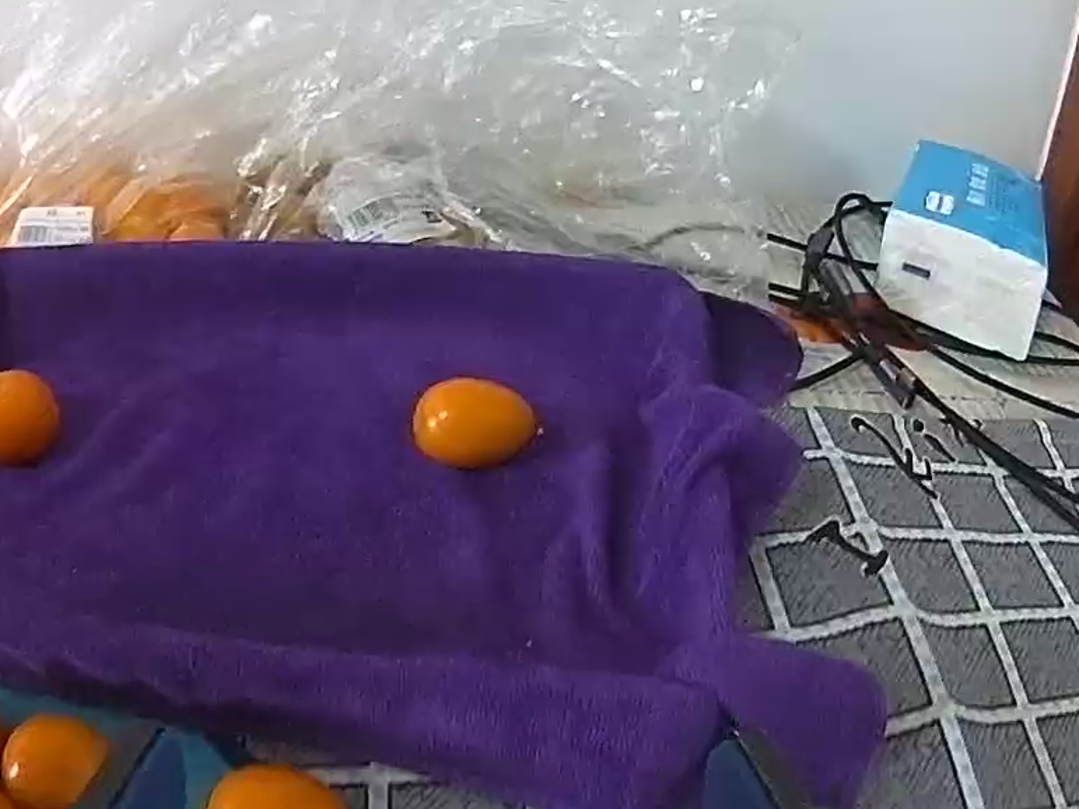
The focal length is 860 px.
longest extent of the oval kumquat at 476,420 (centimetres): 4
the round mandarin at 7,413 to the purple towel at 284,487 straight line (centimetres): 11
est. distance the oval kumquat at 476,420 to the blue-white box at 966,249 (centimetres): 27
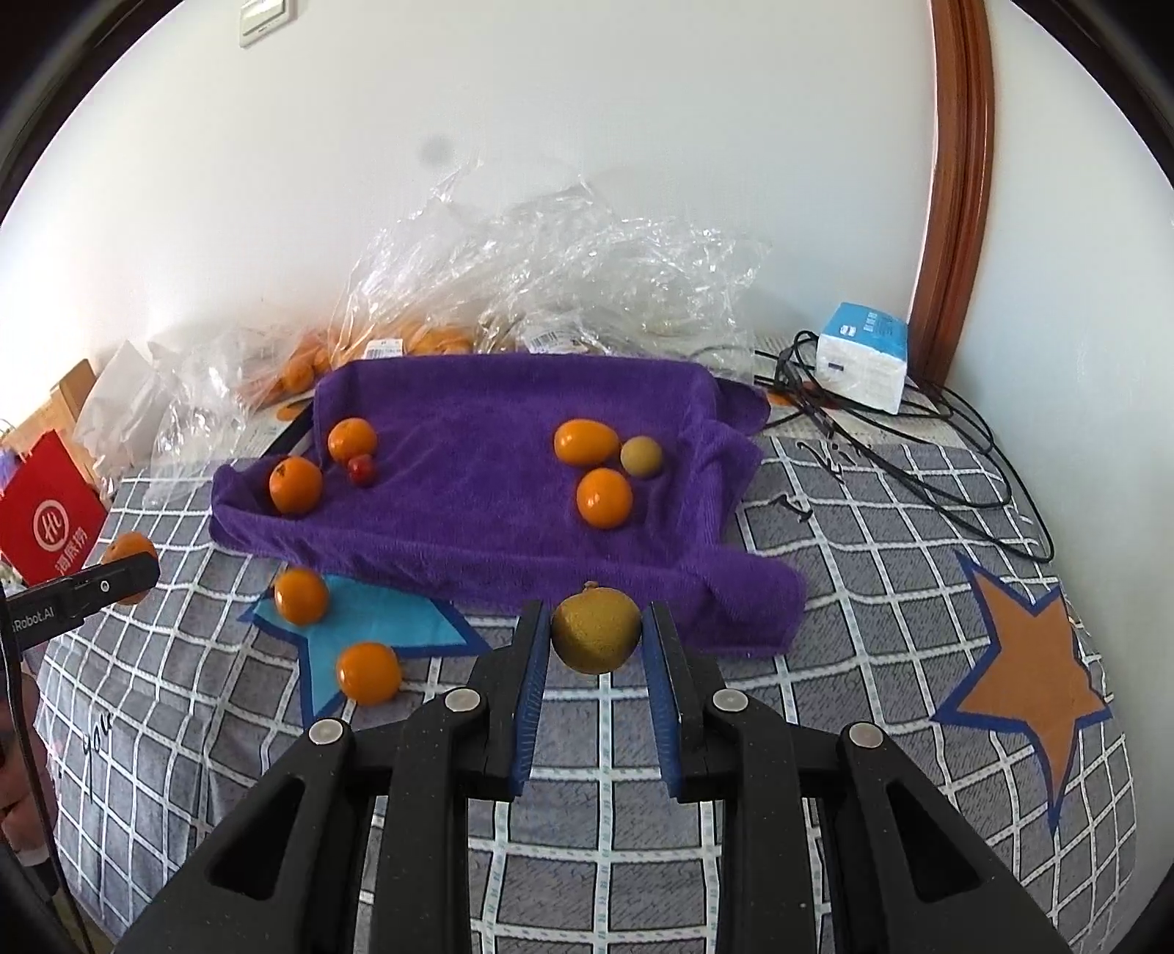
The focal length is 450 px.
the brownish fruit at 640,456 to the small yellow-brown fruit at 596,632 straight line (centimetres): 18
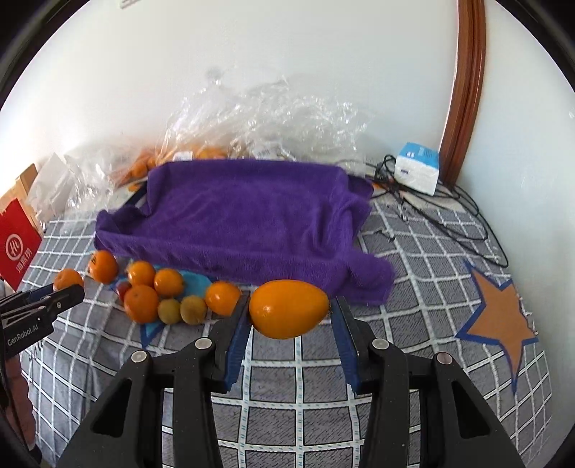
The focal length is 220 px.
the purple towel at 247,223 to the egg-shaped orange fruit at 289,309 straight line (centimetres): 20
